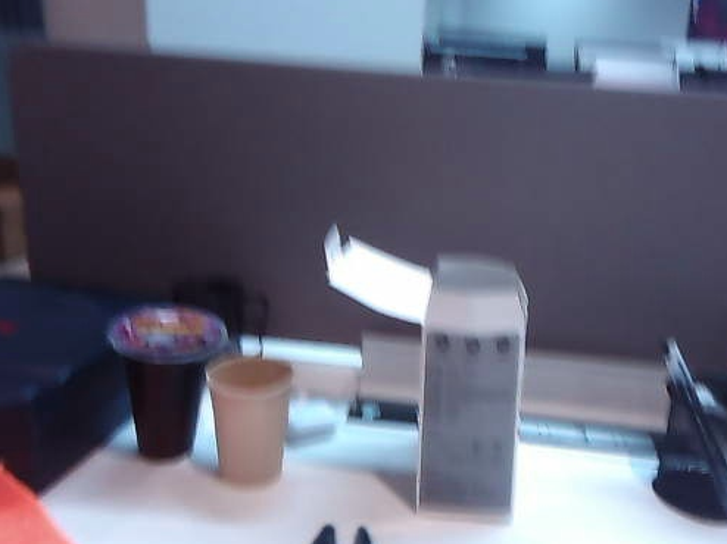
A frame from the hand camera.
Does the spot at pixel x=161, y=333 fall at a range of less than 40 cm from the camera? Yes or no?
No.
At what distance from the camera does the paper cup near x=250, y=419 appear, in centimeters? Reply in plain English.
Maybe 55.4 cm.
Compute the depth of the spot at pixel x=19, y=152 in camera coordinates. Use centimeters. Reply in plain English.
It's 80.2 cm away.
